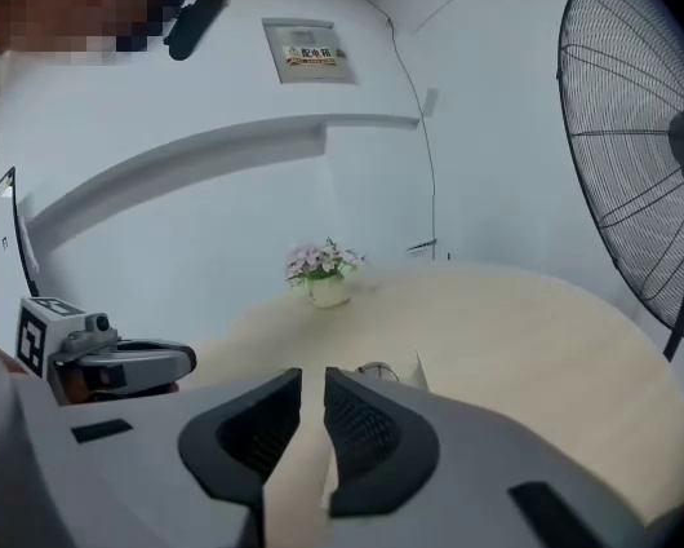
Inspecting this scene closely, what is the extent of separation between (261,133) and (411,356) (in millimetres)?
1098

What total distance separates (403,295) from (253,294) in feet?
2.54

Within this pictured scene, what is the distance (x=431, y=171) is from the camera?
1.21 meters

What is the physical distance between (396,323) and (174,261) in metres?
1.01

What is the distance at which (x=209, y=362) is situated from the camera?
0.36m

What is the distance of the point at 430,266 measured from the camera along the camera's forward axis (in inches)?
25.35

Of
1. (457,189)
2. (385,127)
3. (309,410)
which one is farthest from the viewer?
(457,189)

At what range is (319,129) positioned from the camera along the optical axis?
92.9 centimetres

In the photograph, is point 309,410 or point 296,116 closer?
point 309,410

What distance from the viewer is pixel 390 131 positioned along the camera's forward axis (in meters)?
1.05

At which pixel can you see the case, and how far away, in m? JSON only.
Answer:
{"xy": [422, 376], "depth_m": 0.209}

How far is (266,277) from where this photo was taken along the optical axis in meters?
0.97

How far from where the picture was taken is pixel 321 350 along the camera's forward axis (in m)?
0.34

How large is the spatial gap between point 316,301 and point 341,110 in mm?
974

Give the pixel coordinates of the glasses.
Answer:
[378,370]

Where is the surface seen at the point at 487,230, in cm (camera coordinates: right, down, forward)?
(91.2, -26.6, 108.9)

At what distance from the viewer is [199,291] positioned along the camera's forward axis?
2.712ft

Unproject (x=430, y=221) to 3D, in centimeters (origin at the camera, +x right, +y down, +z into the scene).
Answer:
(60.2, -35.0, 126.8)

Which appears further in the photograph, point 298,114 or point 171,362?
point 298,114
